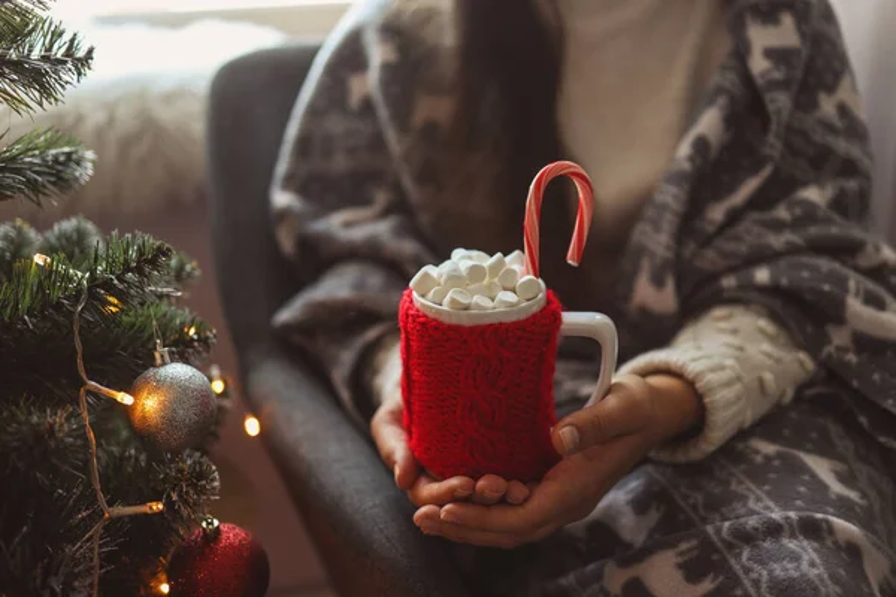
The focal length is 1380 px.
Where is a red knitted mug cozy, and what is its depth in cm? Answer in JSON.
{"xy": [480, 393], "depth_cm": 78.4}
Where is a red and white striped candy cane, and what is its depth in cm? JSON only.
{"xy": [536, 212], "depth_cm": 81.7}
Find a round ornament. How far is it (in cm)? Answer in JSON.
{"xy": [172, 406], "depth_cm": 79.3}
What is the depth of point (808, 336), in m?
0.980
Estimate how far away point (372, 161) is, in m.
1.146
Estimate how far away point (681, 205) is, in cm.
102.0
